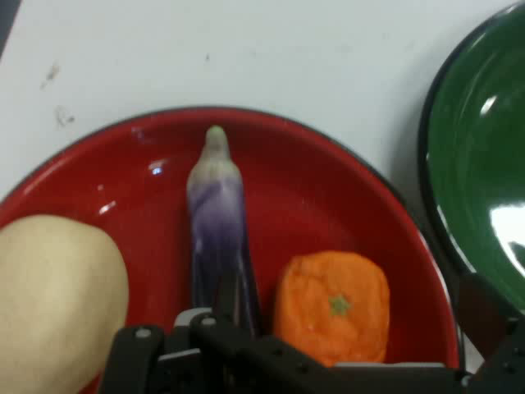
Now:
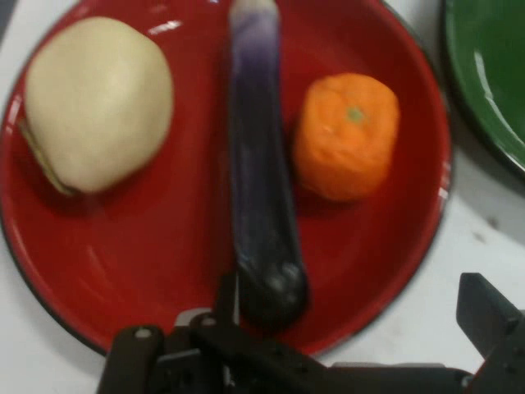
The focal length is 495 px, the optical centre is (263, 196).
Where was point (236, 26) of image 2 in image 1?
[195, 201]
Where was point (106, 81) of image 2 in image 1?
[40, 301]
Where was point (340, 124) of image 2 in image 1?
[324, 319]
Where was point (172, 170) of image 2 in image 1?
hidden
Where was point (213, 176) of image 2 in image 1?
hidden
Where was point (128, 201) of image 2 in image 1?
out of view
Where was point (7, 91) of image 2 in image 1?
out of view
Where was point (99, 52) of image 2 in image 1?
[31, 266]
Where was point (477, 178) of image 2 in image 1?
hidden
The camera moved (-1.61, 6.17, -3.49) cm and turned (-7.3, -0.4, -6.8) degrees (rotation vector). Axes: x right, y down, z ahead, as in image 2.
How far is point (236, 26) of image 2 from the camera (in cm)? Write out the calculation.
In image 1: (195, 201)
Lens distortion: small
Without the rotation = (195, 201) rotated by (7.3, 0.4, 6.8) degrees = (202, 130)
Shift in y = 130 - 26 = 104 px
Pixels from centre = 130 - 196 = -66 px
Depth = (focal length * move down - pixels from centre * move ahead) / shift = (495 * 6.17 - (-66) * (-3.49)) / 104 = (3054.15 - 230.34) / 104 = 2823.81 / 104 = 27.2 cm
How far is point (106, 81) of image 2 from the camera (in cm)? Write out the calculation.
In image 1: (40, 301)
Lens distortion: small
Without the rotation = (40, 301) rotated by (7.3, 0.4, 6.8) degrees = (41, 210)
Shift in y = 210 - 81 = 129 px
Pixels from centre = 210 - 196 = 14 px
Depth = (focal length * move down - pixels from centre * move ahead) / shift = (495 * 6.17 - 14 * (-3.49)) / 129 = (3054.15 - (-48.86)) / 129 = 3103.01 / 129 = 24.1 cm
